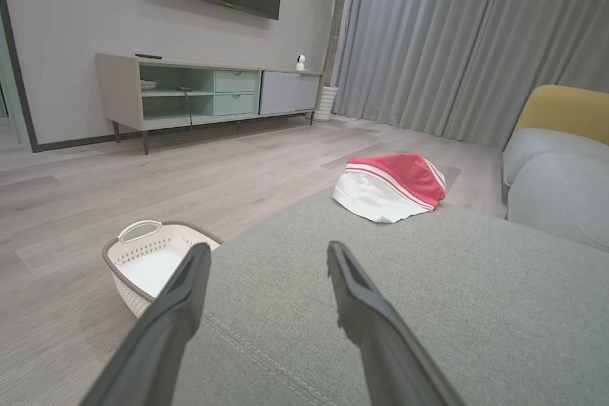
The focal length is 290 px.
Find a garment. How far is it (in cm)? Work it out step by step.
Location: (389, 189)
Edges: (333, 193), (444, 183)
Size in the image = √((444 − 333)² + (193 − 183)²) = 111 px
Real size ≈ 19.9 cm
Distance from the camera = focal length × real size ÷ size in the image = 290 × 19.9 ÷ 111 = 52.0 cm
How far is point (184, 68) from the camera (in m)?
1.907
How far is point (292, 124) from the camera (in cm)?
296.3
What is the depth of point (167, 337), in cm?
7.0
